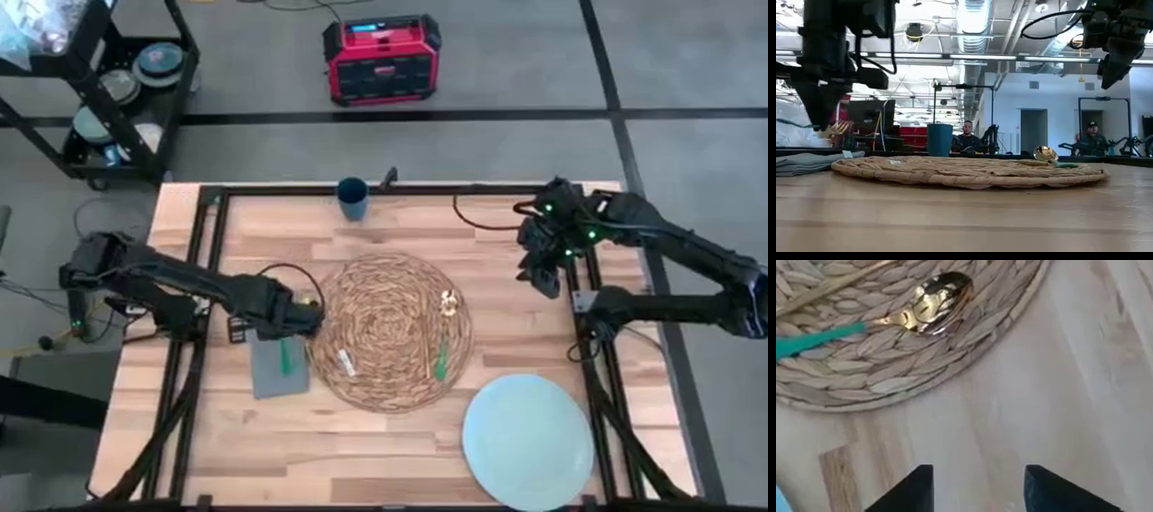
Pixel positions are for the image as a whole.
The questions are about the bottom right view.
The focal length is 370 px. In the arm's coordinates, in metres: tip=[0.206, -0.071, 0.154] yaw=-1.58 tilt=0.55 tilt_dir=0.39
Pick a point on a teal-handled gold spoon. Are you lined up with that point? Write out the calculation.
Teal-handled gold spoon: at (871, 321)
Going straight down, the gripper lands at: (1017, 478)
Error right in the image ≈ -0.111 m
Error up in the image ≈ 0.124 m
Image right, in the arm's axes = (cos(yaw), sin(yaw)) = (cos(-1.58), sin(-1.58)) = (-0.009, -1.000)
Image up, in the arm's axes = (-sin(yaw), cos(yaw)) = (1.000, -0.009)
Move = error right * image right + error up * image up = -0.111 * (-0.009, -1.000) + 0.124 * (1.000, -0.009) = (0.125, 0.110) m
New position = tip + move = (0.206, -0.071) + (0.125, 0.110) = (0.331, 0.039) m
Length of the move = sqrt(0.125^2 + 0.110^2) = 0.167 m
Lined up (within 0.02 m)? 0.167 >= 0.02, so no
